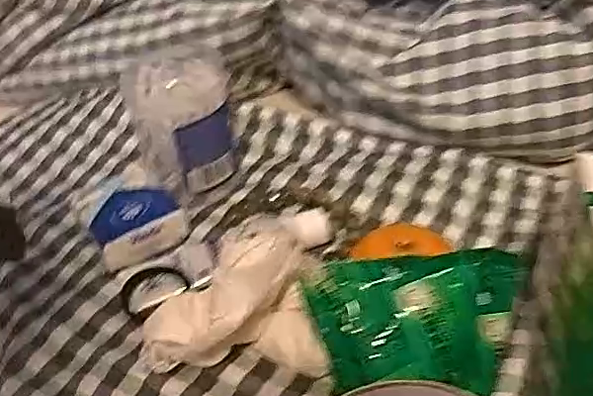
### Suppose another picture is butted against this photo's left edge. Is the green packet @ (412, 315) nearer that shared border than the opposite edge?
no

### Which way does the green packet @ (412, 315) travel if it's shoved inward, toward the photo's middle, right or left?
left

